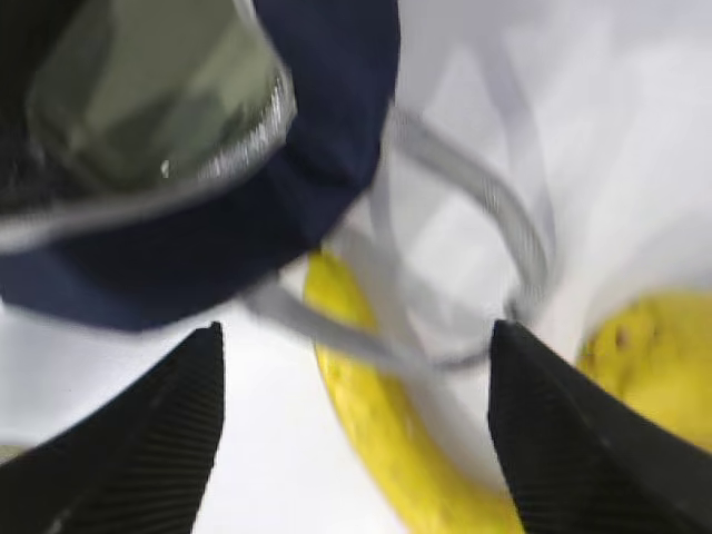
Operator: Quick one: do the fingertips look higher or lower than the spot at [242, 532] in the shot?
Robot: In the shot, the fingertips appear higher than the spot at [242, 532].
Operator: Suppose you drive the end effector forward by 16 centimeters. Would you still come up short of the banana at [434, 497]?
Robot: no
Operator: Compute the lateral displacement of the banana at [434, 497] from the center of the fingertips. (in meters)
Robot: The left/right gap between the gripper fingers and the banana at [434, 497] measures 0.04 meters right.
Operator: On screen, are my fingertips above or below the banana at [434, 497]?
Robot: In the picture, the fingertips are above the banana at [434, 497].
